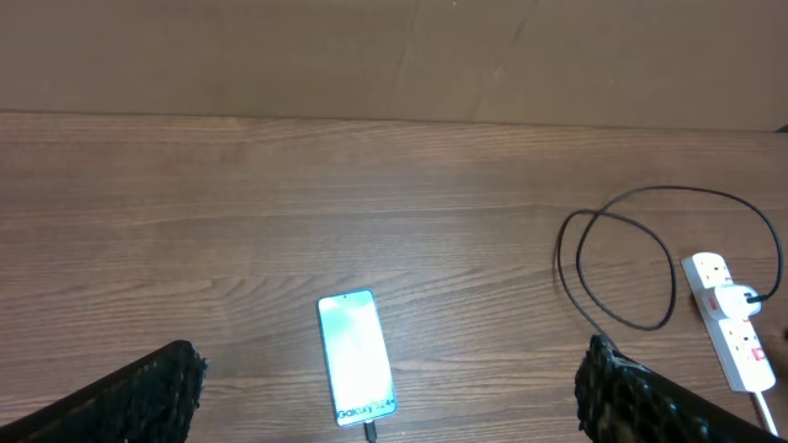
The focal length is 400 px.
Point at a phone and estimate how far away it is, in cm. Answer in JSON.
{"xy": [355, 367], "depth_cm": 50.4}
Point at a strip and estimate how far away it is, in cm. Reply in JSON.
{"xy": [733, 326], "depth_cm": 60.0}
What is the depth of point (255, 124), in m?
0.616
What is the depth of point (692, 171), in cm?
74.1
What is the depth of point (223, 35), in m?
0.482
